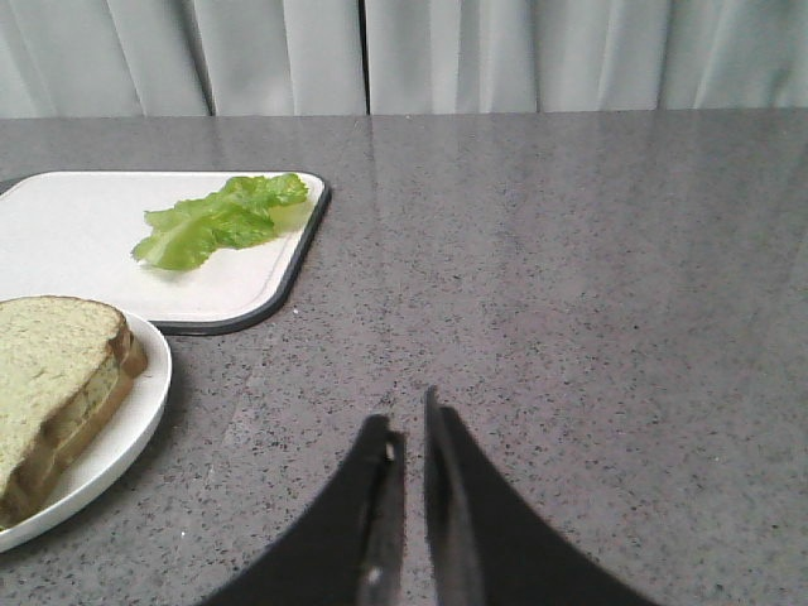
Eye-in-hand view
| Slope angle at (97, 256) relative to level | 1 deg |
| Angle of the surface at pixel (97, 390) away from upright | 2 deg |
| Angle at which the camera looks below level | 36 deg |
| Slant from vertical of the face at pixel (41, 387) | 89 deg |
